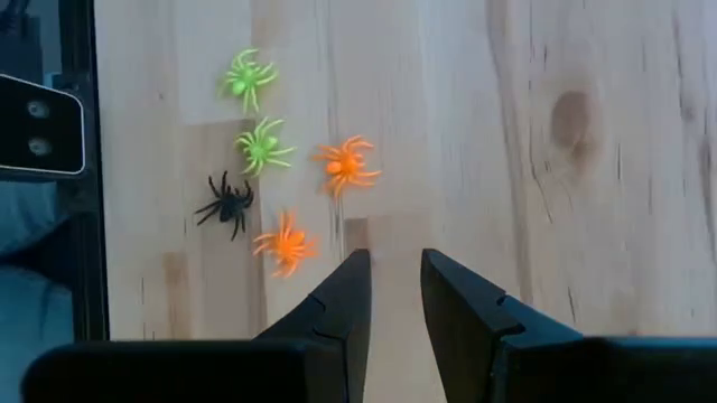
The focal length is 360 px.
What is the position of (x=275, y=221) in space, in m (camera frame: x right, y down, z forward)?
(-0.046, 0.010, 0.187)

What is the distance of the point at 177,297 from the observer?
194 millimetres

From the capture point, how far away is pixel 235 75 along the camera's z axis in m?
0.191

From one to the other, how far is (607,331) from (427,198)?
102mm

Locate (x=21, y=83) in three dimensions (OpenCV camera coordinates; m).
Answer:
(-0.161, -0.055, 0.169)

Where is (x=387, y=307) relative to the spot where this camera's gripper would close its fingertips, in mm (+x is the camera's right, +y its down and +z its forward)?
(1, 34, 70)

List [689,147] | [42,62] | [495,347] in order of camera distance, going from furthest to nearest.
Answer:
[42,62] → [689,147] → [495,347]

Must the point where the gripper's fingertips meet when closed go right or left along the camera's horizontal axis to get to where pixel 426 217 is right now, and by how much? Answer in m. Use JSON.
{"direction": "right", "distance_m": 0.020}

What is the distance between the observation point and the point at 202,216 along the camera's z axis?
0.193 m

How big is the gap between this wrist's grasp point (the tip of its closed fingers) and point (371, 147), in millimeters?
85

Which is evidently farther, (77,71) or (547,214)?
(77,71)

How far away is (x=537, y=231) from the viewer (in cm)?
17.0

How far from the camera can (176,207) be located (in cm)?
19.5

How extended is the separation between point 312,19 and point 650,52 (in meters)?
0.161

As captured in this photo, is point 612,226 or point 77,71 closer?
point 612,226

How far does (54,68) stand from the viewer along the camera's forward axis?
0.197 metres

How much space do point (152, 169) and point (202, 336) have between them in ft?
0.309

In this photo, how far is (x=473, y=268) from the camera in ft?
0.569

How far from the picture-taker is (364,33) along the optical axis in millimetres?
182

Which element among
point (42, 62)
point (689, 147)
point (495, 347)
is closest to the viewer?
point (495, 347)

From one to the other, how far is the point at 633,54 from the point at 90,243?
0.295 meters

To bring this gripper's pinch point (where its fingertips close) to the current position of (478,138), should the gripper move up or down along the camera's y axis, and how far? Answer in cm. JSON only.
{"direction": "up", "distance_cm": 4.9}

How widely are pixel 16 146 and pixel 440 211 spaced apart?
199 mm

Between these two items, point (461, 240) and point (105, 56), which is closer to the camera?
point (461, 240)

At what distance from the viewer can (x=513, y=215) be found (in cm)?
17.1

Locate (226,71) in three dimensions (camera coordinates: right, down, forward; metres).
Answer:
(-0.073, -0.069, 0.192)

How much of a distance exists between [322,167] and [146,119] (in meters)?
0.104
